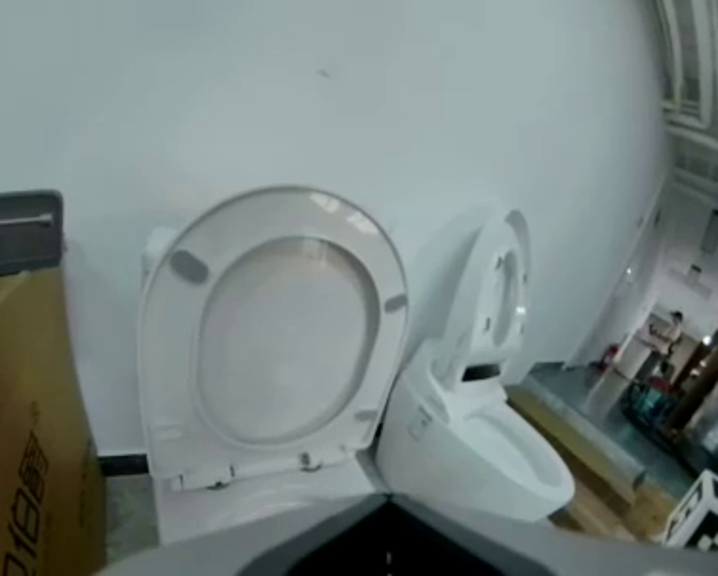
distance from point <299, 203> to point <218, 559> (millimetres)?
315 millimetres
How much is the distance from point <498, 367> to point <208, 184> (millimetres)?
1021 millimetres
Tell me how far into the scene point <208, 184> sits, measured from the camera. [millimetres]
511 millimetres
